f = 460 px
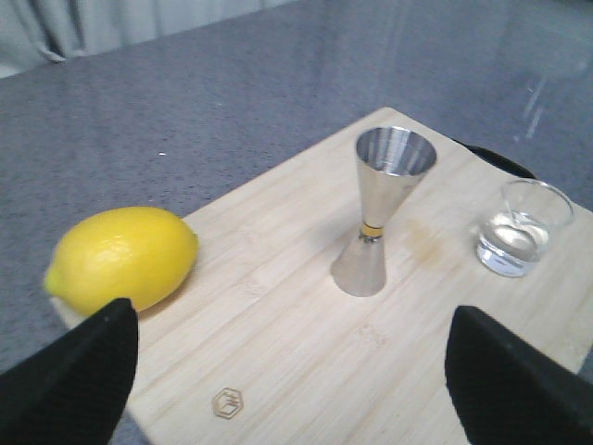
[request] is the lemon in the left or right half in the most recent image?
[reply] left
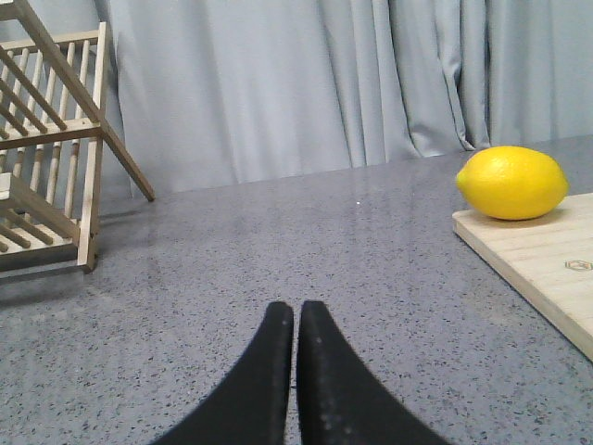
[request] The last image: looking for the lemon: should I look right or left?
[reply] right
